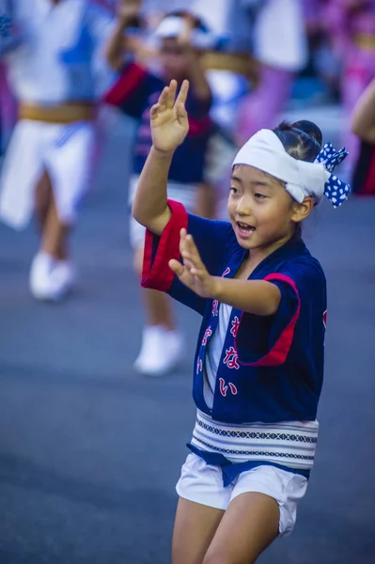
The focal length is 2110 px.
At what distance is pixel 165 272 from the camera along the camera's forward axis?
5.23 meters

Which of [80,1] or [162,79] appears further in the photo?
[80,1]

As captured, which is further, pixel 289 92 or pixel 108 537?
pixel 289 92

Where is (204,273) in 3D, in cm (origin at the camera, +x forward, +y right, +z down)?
(420, 3, -2)

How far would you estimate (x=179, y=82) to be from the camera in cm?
962

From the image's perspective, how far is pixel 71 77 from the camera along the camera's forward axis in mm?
12945

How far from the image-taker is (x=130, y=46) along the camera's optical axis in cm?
1055

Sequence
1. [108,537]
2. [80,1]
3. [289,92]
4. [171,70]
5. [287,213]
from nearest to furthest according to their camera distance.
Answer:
[287,213]
[108,537]
[171,70]
[80,1]
[289,92]

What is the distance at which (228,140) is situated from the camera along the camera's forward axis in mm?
10469

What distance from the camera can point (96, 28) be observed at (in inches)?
504

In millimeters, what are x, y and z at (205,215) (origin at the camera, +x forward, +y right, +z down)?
(11391, 96, -358)

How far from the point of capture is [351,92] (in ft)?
60.6

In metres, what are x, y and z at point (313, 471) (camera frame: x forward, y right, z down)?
(7.82, 0.47, 0.70)

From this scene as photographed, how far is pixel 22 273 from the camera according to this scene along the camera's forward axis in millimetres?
14516

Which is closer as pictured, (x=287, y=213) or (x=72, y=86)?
(x=287, y=213)

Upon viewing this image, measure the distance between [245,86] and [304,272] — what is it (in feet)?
31.3

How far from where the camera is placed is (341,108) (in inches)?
1223

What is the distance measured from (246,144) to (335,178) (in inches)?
9.7

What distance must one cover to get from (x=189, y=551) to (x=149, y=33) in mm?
7256

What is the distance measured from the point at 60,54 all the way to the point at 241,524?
840 centimetres

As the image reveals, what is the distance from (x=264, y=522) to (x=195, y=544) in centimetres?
27

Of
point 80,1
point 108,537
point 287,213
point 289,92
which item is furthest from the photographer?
point 289,92

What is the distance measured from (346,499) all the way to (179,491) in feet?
7.30
